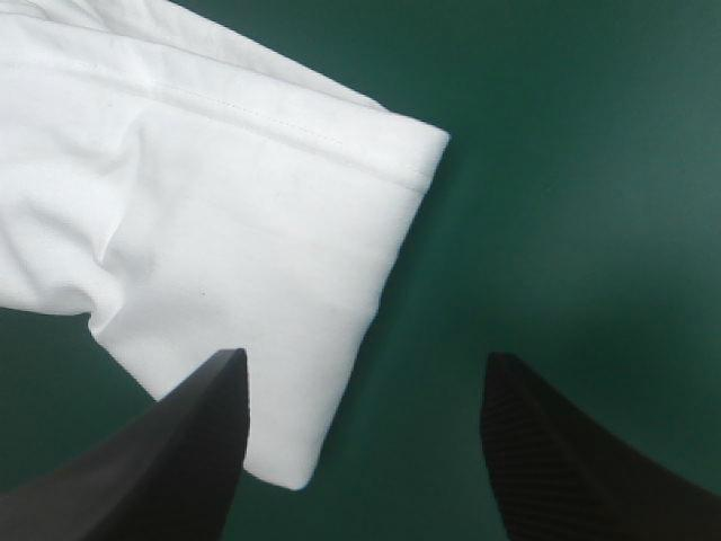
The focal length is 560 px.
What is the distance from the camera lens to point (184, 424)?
3.42 inches

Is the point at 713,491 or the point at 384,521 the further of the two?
the point at 384,521

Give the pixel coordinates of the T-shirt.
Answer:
(202, 224)

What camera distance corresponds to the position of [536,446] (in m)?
0.09

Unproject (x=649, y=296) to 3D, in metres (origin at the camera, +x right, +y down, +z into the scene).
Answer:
(0.090, 0.016, 0.173)

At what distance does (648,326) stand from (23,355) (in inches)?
12.23

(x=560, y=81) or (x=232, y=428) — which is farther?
(x=560, y=81)

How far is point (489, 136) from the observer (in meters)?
0.20

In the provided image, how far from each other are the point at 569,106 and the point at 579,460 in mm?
140

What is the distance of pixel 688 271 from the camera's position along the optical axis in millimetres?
169

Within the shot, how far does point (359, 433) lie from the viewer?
0.22m

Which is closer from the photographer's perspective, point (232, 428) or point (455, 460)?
point (232, 428)

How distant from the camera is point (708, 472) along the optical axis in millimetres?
164

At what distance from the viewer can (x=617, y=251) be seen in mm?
178

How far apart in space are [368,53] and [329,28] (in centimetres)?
2.3

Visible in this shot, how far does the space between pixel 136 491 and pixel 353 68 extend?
19.1cm

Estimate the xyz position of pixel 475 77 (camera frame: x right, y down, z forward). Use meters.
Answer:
(0.043, -0.061, 0.205)

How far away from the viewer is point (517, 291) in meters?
0.19
